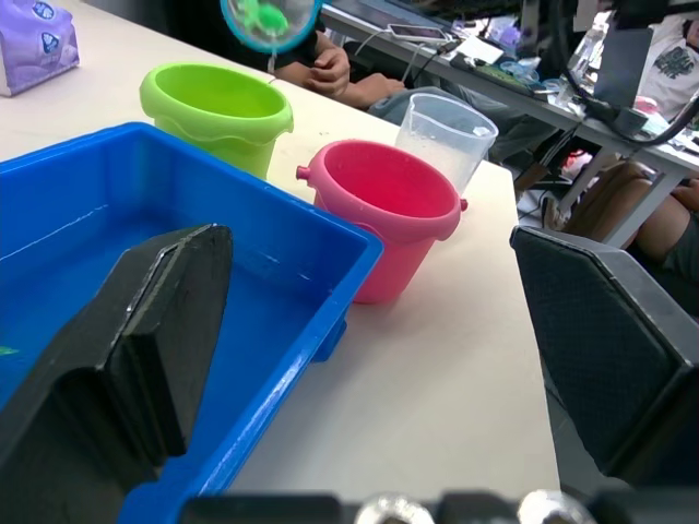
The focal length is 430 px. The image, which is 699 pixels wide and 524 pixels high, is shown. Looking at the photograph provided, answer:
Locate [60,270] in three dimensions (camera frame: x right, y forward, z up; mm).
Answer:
(-179, 266, -7)

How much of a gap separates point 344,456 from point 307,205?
0.149m

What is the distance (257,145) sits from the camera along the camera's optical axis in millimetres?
325

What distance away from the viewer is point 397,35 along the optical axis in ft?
3.380

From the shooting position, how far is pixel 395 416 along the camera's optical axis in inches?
10.35

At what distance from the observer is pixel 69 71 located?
495 mm

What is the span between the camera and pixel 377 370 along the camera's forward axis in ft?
0.941

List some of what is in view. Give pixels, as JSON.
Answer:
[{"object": "clear cup", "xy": [442, 134]}]

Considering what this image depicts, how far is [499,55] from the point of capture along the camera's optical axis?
3.727 ft

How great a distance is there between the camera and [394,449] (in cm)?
24.4

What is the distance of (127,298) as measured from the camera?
0.062m

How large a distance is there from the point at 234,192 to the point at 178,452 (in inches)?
9.14

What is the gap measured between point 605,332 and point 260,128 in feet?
0.954

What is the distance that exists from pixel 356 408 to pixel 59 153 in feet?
0.767

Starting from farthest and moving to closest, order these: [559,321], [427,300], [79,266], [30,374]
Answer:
[427,300] > [79,266] > [559,321] > [30,374]

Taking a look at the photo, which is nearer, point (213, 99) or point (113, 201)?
point (113, 201)

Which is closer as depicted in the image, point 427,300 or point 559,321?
point 559,321

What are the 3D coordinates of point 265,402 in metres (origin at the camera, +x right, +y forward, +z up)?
(-0.031, 0.162, -0.054)
